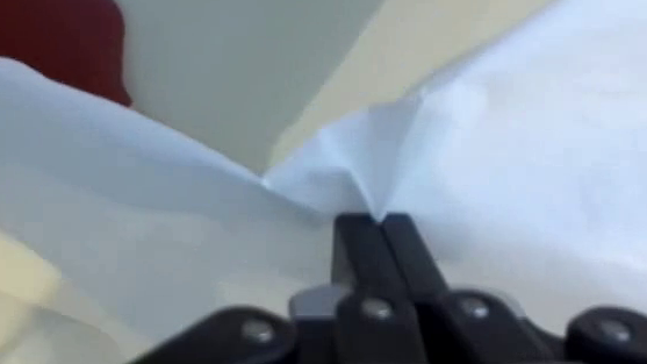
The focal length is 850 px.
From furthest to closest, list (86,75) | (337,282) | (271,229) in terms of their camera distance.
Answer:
1. (86,75)
2. (271,229)
3. (337,282)

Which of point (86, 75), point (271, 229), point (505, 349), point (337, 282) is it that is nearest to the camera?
point (505, 349)

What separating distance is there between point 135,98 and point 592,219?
0.672 ft

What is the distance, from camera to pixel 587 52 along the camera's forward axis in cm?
18.0

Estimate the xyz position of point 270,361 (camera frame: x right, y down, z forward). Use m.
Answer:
(-0.007, 0.024, 0.115)

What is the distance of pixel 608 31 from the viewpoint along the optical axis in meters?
0.180

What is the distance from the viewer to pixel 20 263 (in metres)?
0.356

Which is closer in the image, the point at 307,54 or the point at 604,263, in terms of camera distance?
the point at 604,263

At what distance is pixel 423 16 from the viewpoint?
1.098ft

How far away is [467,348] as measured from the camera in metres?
0.120

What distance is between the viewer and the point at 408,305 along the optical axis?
5.15 inches

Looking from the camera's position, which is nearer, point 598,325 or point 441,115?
point 598,325

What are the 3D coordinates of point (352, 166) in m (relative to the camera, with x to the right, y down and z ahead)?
(0.005, -0.003, 0.171)

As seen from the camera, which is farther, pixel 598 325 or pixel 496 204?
pixel 496 204

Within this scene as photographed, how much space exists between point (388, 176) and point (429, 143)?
0.010m

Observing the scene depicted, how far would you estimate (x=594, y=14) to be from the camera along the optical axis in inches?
7.02

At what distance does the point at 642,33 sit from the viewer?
182 mm

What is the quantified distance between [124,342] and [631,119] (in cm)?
25.5

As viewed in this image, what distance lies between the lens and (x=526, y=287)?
0.181 metres

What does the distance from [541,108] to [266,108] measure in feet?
0.577

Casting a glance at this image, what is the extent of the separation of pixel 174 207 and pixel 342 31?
0.173 m

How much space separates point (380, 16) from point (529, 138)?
0.164 metres

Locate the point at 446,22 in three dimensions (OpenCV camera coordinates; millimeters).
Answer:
(46, -61, 337)
